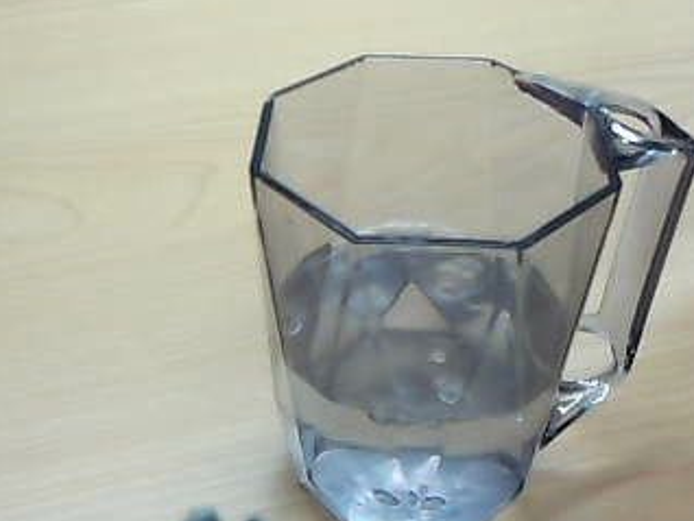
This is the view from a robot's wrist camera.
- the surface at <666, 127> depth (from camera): 9.4 inches.
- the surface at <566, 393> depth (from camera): 10.4 inches.
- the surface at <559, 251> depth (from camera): 7.7 inches.
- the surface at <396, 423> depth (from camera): 8.9 inches.
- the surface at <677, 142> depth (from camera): 9.2 inches.
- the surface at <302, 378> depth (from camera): 8.9 inches.
